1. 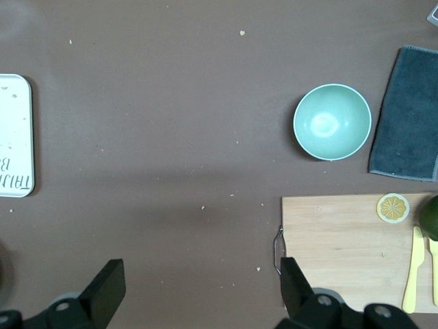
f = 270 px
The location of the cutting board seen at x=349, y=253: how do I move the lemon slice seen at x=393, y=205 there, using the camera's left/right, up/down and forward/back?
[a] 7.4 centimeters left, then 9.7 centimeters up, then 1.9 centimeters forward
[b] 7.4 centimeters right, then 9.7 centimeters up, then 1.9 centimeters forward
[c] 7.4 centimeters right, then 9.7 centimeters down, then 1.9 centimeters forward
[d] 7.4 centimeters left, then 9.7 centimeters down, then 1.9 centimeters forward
d
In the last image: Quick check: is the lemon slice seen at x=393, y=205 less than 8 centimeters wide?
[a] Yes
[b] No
a
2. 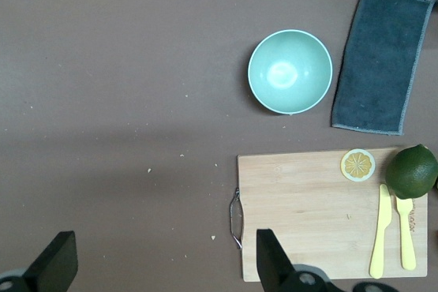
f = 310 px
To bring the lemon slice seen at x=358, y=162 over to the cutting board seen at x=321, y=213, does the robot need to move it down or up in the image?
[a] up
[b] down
b
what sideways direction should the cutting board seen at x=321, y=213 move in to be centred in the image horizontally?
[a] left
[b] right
a
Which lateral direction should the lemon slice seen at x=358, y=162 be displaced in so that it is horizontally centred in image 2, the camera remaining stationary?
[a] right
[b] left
b
